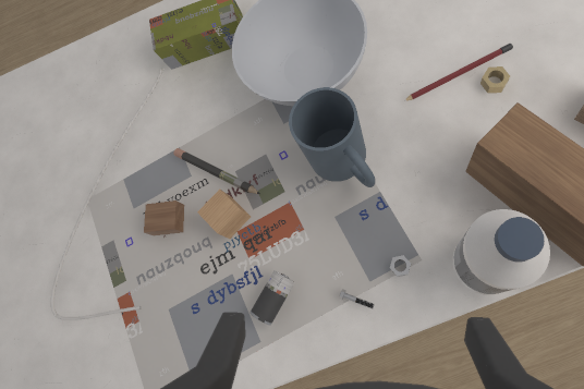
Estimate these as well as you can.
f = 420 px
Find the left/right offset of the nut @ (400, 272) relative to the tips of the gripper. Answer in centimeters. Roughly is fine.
Right 7 cm.

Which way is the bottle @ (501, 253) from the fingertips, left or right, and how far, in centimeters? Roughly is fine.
Right 12 cm.

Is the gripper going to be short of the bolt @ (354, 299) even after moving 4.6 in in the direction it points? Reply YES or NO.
YES.

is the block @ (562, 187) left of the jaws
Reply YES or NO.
NO.

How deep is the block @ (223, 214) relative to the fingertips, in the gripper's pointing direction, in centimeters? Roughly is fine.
Roughly 31 cm.

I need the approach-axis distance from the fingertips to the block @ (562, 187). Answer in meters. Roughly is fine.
Roughly 0.23 m.

